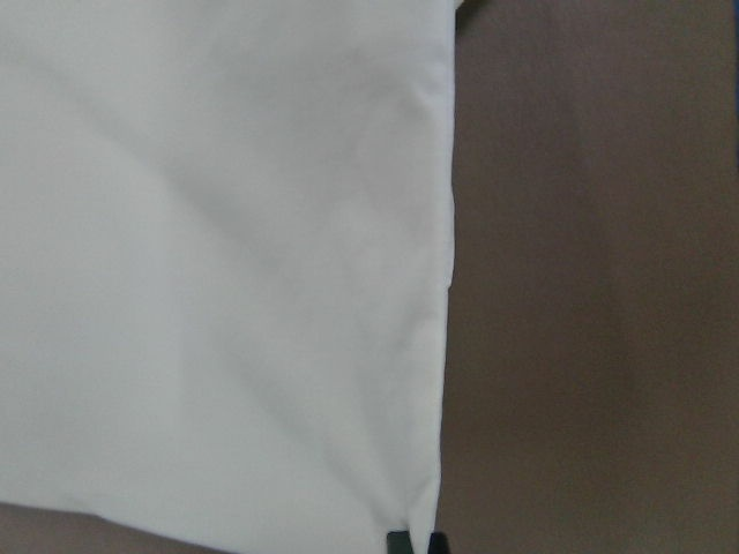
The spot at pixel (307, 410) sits 8in from the camera.
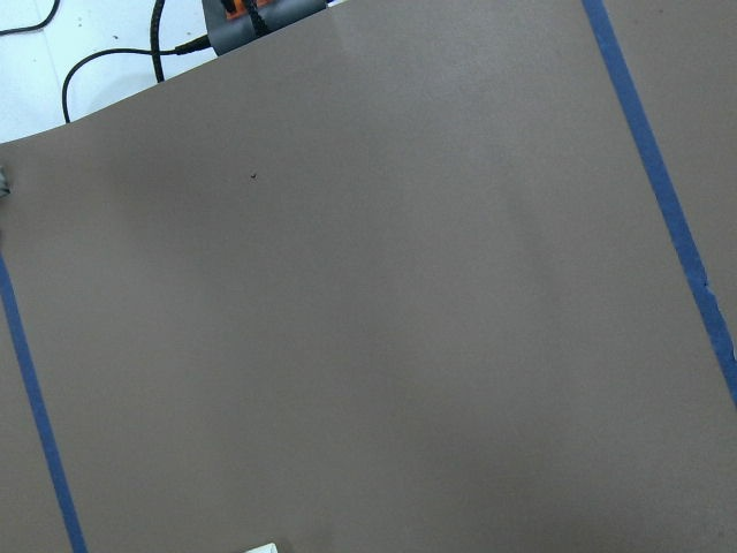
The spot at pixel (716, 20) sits 11in from the camera.
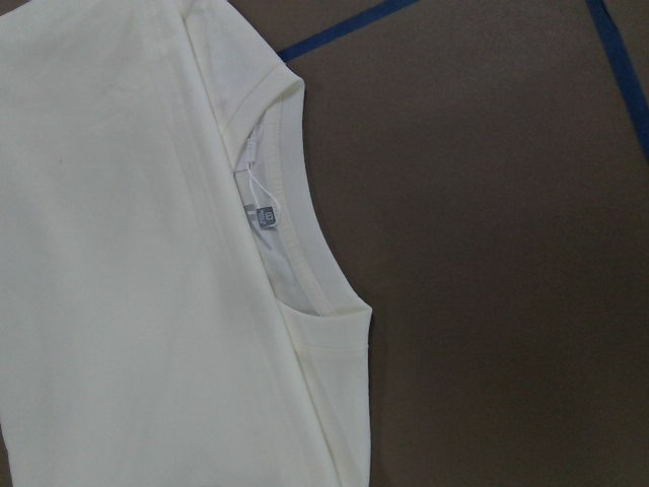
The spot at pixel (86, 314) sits 14in from the camera.
